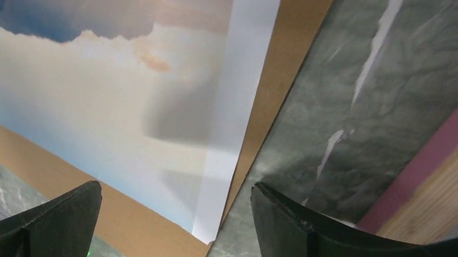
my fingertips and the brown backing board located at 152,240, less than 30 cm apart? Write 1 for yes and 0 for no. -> 1
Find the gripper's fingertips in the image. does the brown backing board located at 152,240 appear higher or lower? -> lower
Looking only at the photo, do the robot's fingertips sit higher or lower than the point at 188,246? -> higher
